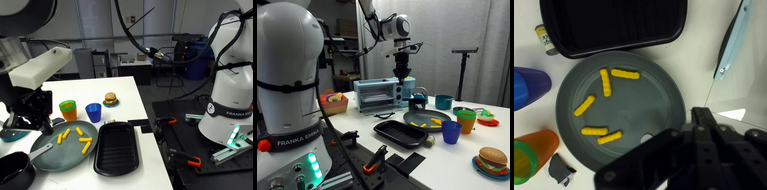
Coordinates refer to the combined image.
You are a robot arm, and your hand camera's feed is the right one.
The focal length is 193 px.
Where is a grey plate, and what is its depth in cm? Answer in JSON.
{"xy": [631, 105], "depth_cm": 38.9}
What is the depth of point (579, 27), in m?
0.370
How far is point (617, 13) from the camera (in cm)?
35.8
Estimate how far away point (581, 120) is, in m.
0.403
